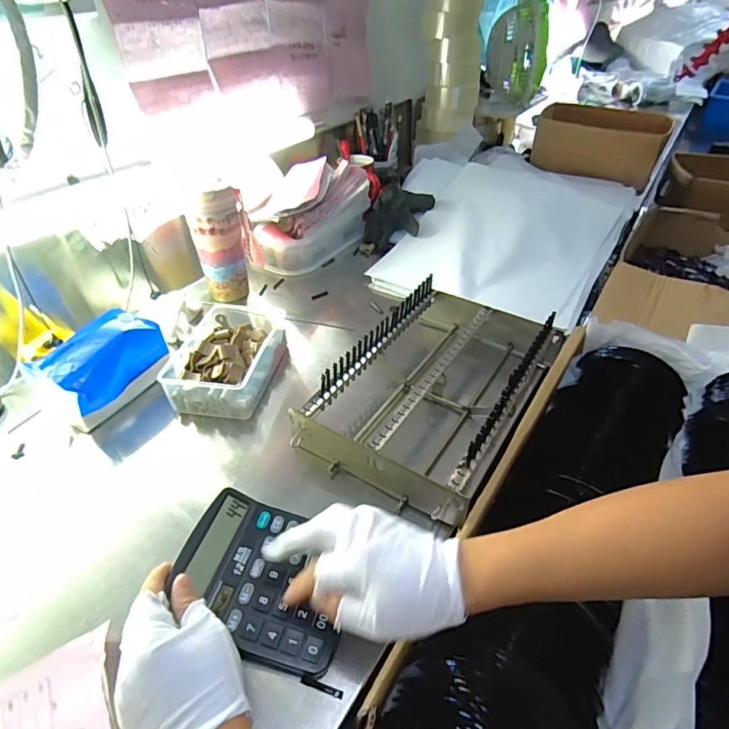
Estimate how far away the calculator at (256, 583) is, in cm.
39.6
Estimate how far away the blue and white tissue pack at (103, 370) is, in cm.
59.3
